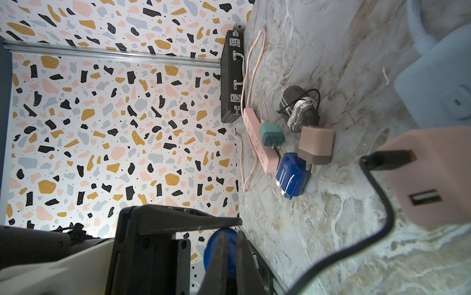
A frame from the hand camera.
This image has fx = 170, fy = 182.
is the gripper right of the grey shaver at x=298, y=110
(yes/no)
No
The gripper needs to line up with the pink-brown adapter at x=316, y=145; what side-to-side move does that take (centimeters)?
Probably 10.8 centimeters to the right.
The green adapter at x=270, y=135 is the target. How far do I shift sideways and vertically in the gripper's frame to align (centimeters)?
You'd move 7.6 centimeters to the right and 4.3 centimeters down.
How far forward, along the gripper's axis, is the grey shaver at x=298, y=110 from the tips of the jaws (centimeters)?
It's 17.7 centimeters.
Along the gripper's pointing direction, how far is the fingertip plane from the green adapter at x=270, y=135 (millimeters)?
About 247 millimeters, forward only.
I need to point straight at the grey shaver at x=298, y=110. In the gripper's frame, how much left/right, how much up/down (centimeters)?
The in-plane displacement from the gripper axis to the grey shaver at x=298, y=110 amounts to 9.6 centimeters to the right and 2.4 centimeters up.
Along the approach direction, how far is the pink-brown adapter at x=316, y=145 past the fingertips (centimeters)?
13.1 centimeters in the pointing direction.
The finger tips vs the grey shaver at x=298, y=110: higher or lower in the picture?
The finger tips are lower in the picture.
